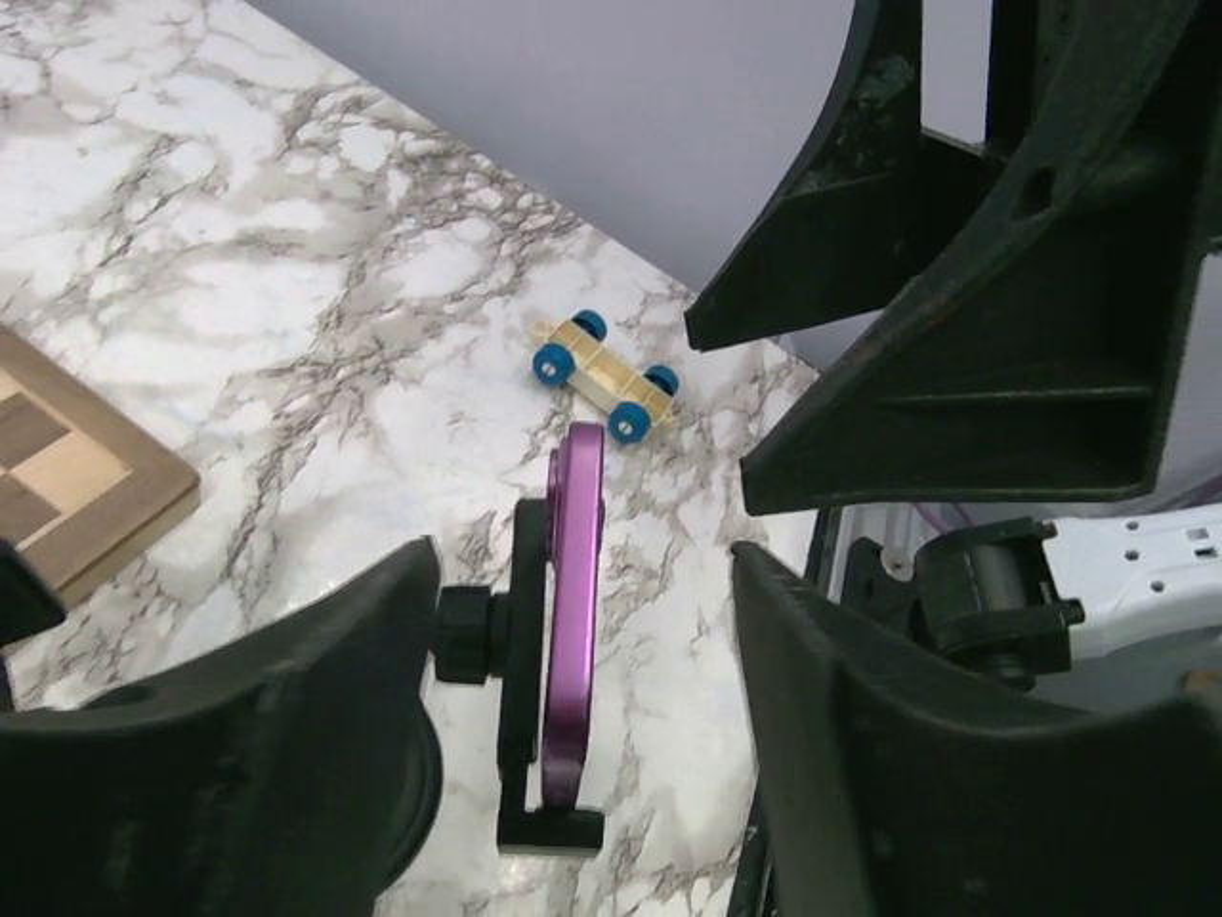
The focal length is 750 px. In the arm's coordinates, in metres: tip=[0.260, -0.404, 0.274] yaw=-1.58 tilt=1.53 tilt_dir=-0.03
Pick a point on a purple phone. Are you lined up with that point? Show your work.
Purple phone: at (575, 472)
Spot straight below the gripper: (584, 562)
Offset right in the picture ≈ -0.006 m
Offset up in the picture ≈ 0.013 m
Picture right, in the arm's axes = (cos(yaw), sin(yaw)) = (cos(-1.58), sin(-1.58)) = (-0.009, -1.000)
Picture up, in the arm's axes = (-sin(yaw), cos(yaw)) = (1.000, -0.009)
Move = offset right × picture right + offset up × picture up = -0.006 × (-0.009, -1.000) + 0.013 × (1.000, -0.009) = (0.013, 0.006) m
New position = tip + move = (0.260, -0.404) + (0.013, 0.006) = (0.273, -0.398) m
Length of the move = √(0.013² + 0.006²) = 0.014 m
Lined up (within 0.02 m)? 0.014 < 0.02, so yes
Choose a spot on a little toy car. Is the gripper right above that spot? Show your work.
Little toy car: at (634, 400)
Spot straight below the gripper: (584, 562)
Offset right in the picture ≈ 0.117 m
Offset up in the picture ≈ 0.269 m
Picture right, in the arm's axes = (cos(yaw), sin(yaw)) = (cos(-1.58), sin(-1.58)) = (-0.009, -1.000)
Picture up, in the arm's axes = (-sin(yaw), cos(yaw)) = (1.000, -0.009)
Move = offset right × picture right + offset up × picture up = 0.117 × (-0.009, -1.000) + 0.269 × (1.000, -0.009) = (0.268, -0.119) m
New position = tip + move = (0.260, -0.404) + (0.268, -0.119) = (0.528, -0.523) m
Length of the move = √(0.268² + (-0.119)²) = 0.293 m
Lined up (within 0.02 m)? 0.293 ≥ 0.02, so no
